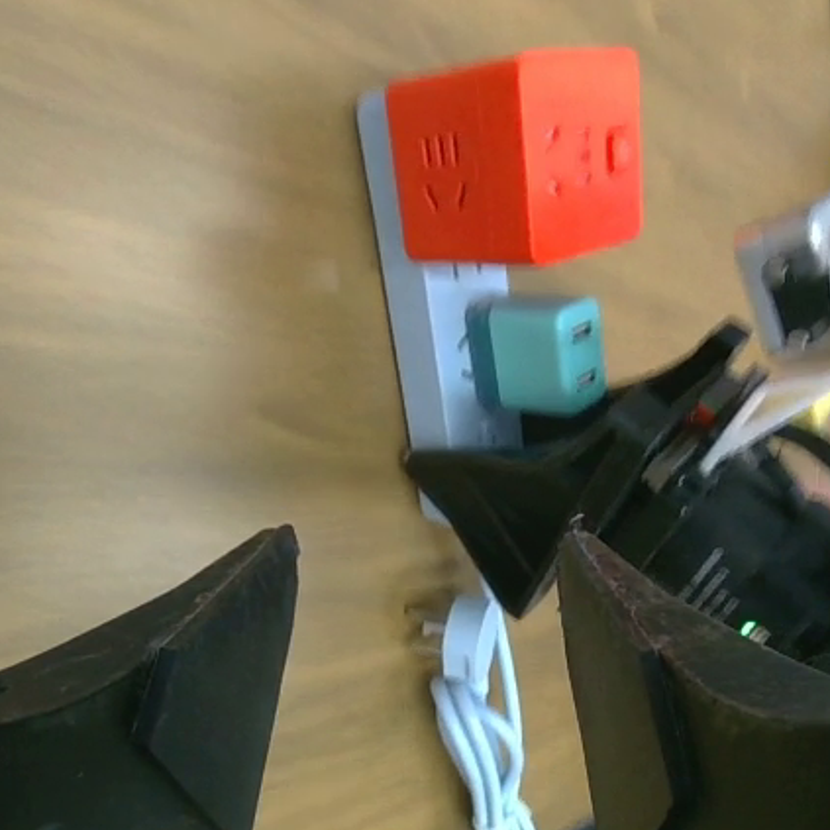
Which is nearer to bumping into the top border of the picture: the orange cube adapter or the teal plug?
The orange cube adapter
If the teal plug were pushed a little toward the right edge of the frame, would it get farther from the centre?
Yes
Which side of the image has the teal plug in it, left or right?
Right
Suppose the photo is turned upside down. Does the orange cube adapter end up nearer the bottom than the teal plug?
Yes
